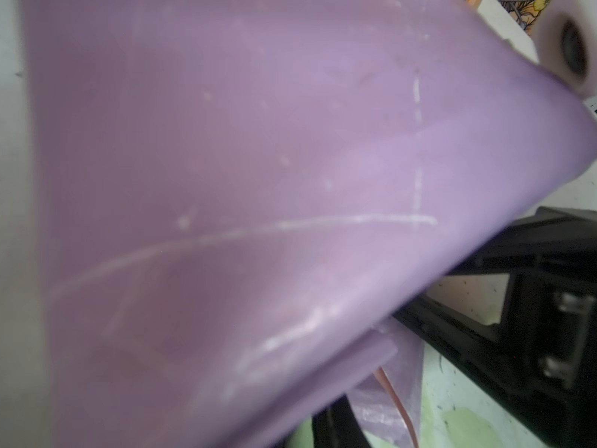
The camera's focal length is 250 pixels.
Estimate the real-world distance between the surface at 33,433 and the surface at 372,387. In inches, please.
4.4in
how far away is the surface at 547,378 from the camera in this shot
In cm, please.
7.7cm
